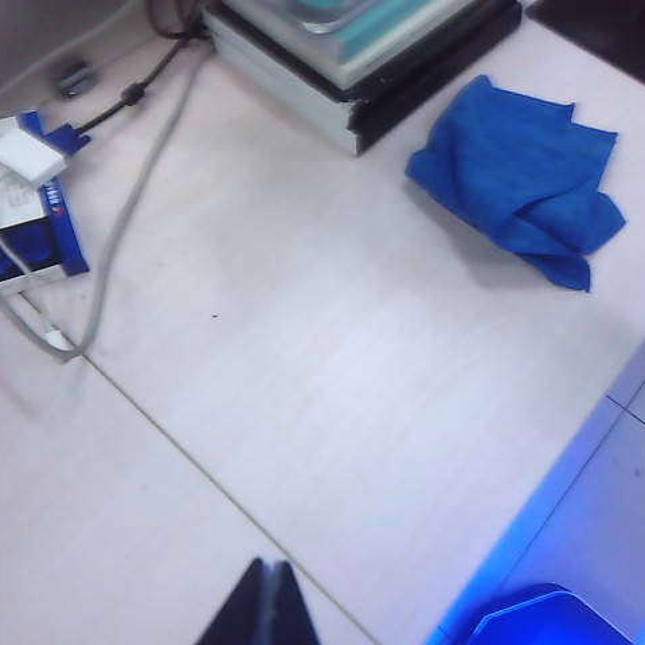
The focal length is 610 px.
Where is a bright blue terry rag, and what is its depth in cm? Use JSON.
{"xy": [508, 161], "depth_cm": 59.9}
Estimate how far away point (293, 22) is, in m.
0.580
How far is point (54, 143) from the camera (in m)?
0.574
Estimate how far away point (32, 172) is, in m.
0.553
